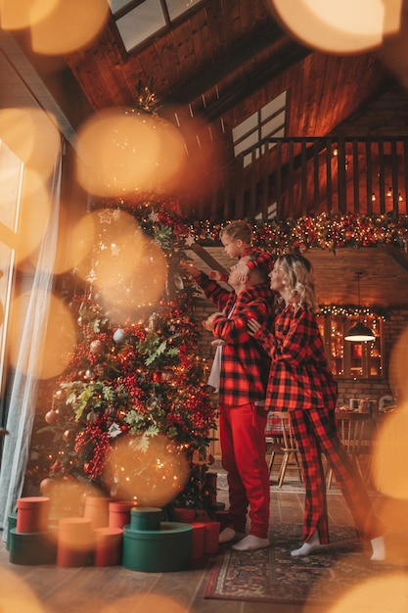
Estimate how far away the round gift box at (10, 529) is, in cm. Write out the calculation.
Opposite edges: (11, 512), (9, 550)
Real size ≈ 19.0 cm
Apparent size = sqrt((11 - 9)^2 + (550 - 512)^2) = 38 px
Focal length ≈ 560 px
Depth = focal length * real size / apparent size = 560 * 19.0 / 38 = 280.0 cm
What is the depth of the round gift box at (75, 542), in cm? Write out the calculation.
Opposite edges: (75, 517), (75, 567)
Real size ≈ 23.2 cm
Apparent size = 567 - 517 = 50 px
Depth = focal length * real size / apparent size = 560 * 23.2 / 50 = 259.8 cm
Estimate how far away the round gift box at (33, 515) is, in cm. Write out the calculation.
Opposite edges: (33, 496), (33, 533)
Real size ≈ 17.7 cm
Apparent size = 533 - 496 = 37 px
Depth = focal length * real size / apparent size = 560 * 17.7 / 37 = 267.9 cm
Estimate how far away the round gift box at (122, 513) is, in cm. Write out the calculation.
Opposite edges: (121, 501), (121, 529)
Real size ≈ 14.2 cm
Apparent size = 529 - 501 = 28 px
Depth = focal length * real size / apparent size = 560 * 14.2 / 28 = 284.0 cm
